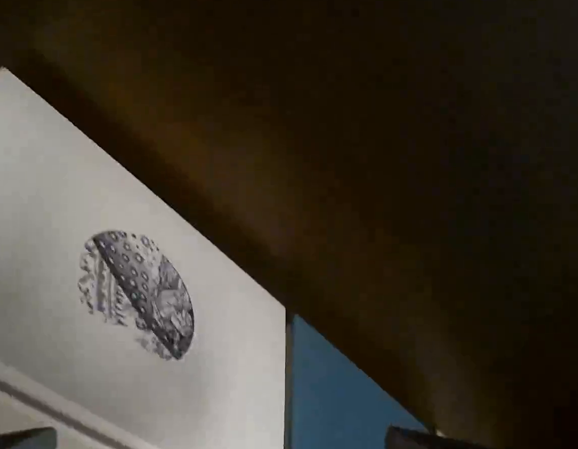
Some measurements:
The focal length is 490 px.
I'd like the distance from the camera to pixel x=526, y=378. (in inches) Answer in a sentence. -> Pixel x=526, y=378 lies at roughly 17.9in from the camera.
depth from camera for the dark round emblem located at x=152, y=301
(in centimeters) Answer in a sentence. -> The camera is separated from the dark round emblem located at x=152, y=301 by 23.7cm.
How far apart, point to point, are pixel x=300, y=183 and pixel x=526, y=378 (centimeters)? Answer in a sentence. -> The real-world distance between pixel x=300, y=183 and pixel x=526, y=378 is approximately 30.9cm.
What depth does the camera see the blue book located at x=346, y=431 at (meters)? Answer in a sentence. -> Along the camera's viewing axis, the blue book located at x=346, y=431 is 0.331m out.
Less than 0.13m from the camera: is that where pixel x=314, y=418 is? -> No.
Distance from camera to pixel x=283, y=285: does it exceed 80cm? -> No.
